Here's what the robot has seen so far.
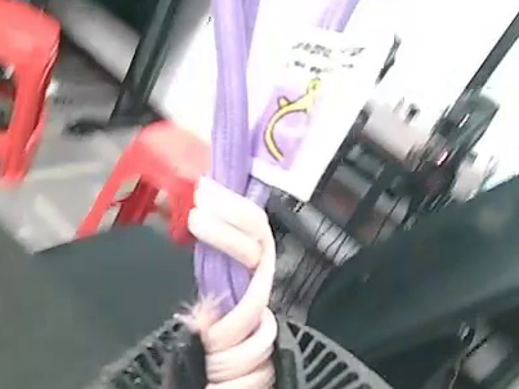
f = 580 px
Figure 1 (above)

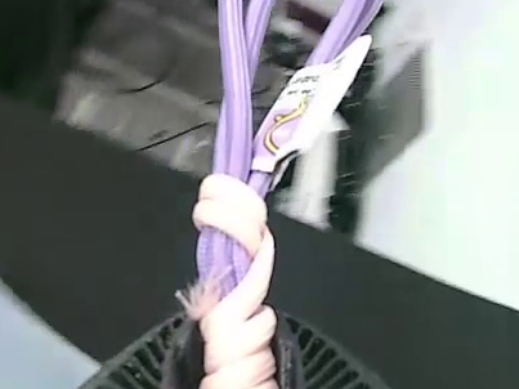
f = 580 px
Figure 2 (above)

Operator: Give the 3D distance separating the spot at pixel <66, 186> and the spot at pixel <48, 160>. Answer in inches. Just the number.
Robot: 0.8
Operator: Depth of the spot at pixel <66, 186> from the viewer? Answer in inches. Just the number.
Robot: 14.8
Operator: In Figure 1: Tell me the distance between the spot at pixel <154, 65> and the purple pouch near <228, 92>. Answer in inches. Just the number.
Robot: 95.9
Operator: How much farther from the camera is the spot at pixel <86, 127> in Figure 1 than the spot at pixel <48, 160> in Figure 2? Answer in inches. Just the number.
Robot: 74.1
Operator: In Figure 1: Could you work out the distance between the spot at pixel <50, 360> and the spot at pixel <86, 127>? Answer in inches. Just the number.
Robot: 74.9
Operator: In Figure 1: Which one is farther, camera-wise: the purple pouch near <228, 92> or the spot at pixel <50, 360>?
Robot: spot at pixel <50, 360>
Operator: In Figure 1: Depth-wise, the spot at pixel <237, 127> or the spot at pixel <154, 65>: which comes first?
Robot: spot at pixel <237, 127>
